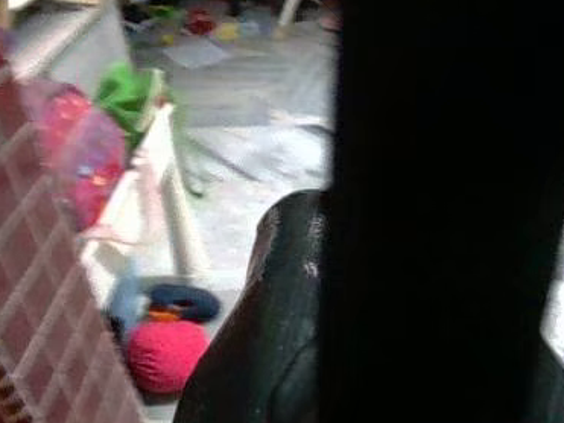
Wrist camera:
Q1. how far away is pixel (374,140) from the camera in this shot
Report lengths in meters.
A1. roughly 0.055 meters

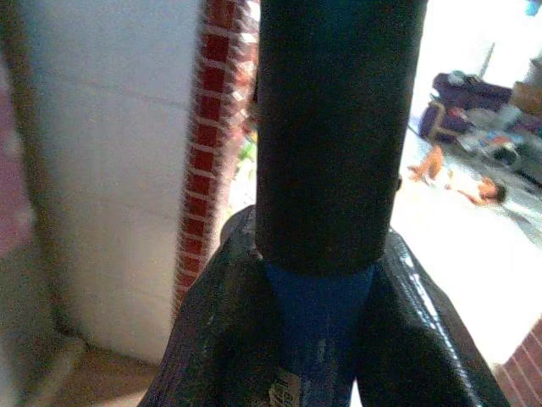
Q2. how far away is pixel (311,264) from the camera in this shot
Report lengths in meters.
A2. roughly 0.058 meters

